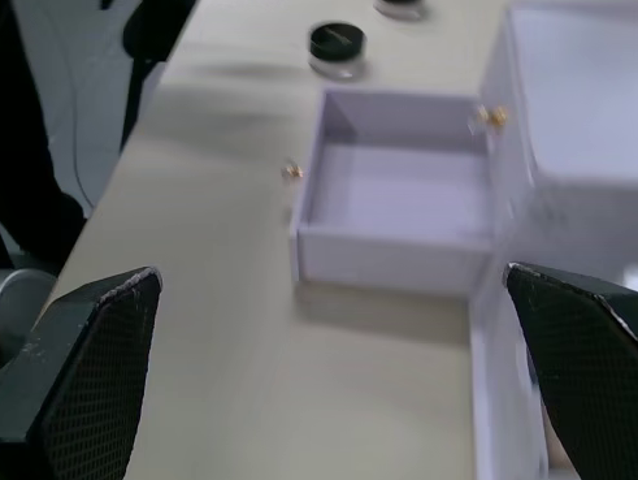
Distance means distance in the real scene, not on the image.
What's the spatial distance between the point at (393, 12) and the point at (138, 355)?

The Euclidean distance from the point at (393, 12) to the point at (138, 355) measures 540 millimeters.

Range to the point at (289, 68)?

The estimated depth of the point at (289, 68) from the camera is 482 millimeters.

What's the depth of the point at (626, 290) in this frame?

The point at (626, 290) has a depth from the camera of 81 millimeters.

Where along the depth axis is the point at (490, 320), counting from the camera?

The point at (490, 320) appears at a camera distance of 280 millimeters.

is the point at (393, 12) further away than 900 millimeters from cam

Nope.

